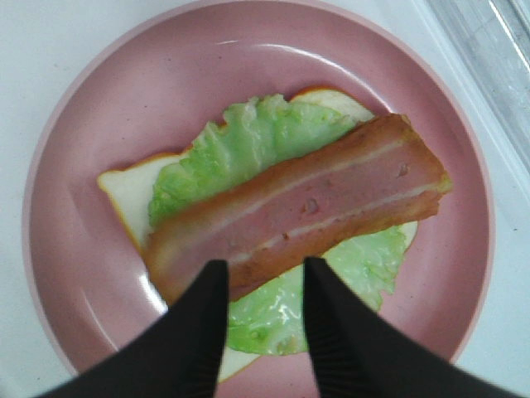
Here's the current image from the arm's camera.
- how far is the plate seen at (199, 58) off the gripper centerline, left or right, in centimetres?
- Best guess: 2.9 cm to the left.
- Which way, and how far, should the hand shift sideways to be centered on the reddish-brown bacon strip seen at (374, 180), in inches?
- Just about 2.0 in to the right.
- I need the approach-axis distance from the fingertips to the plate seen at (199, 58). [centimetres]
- The plate seen at (199, 58): 10.3 cm.
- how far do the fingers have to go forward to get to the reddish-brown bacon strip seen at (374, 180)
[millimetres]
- Looks like 67 mm.
